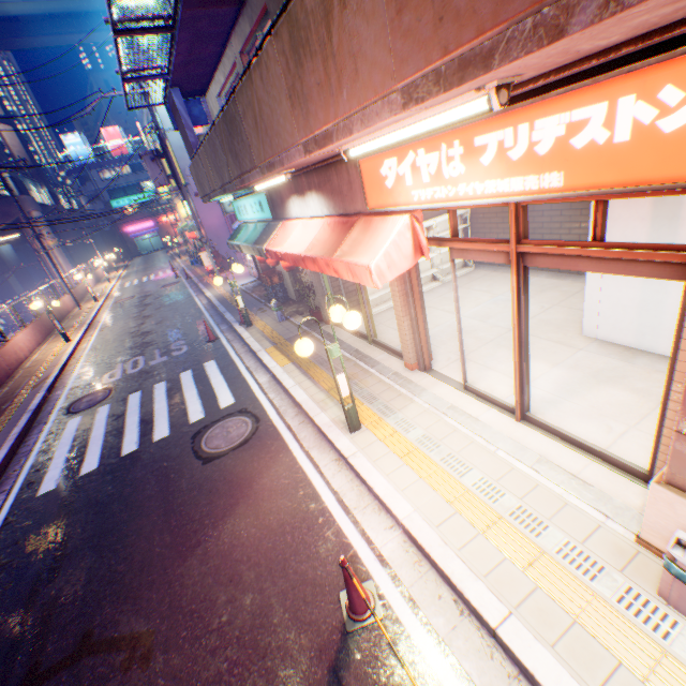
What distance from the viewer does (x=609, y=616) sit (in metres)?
2.96

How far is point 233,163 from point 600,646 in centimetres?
871

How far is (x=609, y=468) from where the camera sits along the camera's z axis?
415 cm

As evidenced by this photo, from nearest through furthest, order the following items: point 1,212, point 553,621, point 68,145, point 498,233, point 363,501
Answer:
point 553,621, point 363,501, point 498,233, point 1,212, point 68,145

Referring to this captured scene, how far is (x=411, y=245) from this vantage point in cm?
474

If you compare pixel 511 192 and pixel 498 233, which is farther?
pixel 498 233

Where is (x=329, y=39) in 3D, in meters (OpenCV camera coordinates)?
(-0.12, -2.66, 3.00)

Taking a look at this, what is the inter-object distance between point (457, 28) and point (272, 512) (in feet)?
18.2

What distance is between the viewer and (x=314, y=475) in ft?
18.0

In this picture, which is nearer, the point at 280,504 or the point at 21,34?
the point at 280,504

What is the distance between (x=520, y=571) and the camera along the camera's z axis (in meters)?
3.42

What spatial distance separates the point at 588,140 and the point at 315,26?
8.31 feet

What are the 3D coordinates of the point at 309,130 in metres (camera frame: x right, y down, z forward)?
(-0.39, -2.43, 3.92)

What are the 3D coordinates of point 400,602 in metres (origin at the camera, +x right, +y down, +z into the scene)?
(0.61, 2.74, 3.62)

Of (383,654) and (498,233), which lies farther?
(498,233)

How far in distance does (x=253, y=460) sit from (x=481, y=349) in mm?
5034

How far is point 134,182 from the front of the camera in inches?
2389

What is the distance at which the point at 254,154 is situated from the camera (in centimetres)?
578

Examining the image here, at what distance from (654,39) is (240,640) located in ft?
19.7

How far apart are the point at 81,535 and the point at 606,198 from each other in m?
8.31

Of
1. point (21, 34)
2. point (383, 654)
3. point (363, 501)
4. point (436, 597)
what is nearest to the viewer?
point (383, 654)

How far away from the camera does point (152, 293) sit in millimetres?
24547

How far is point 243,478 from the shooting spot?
5.81 metres
